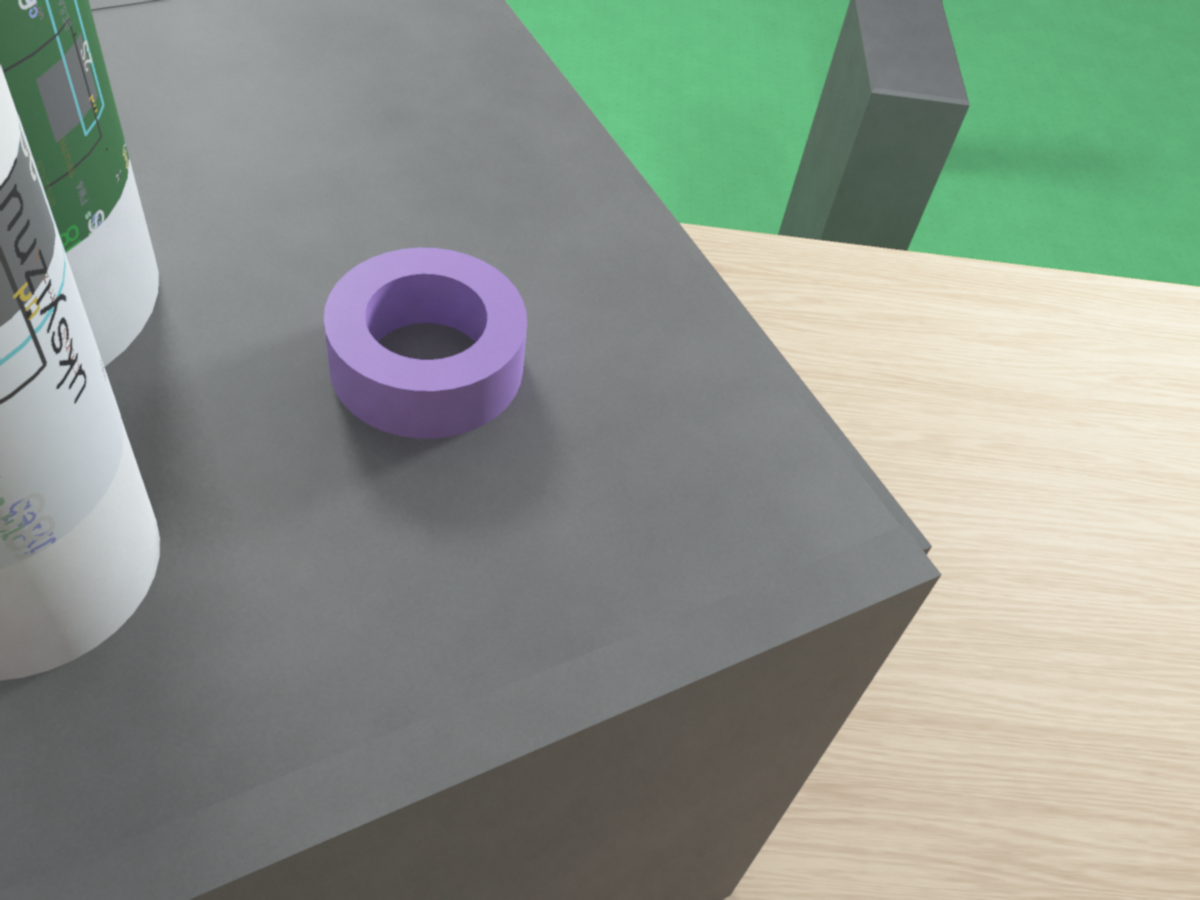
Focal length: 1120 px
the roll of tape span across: 51 millimeters
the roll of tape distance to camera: 281 millimeters
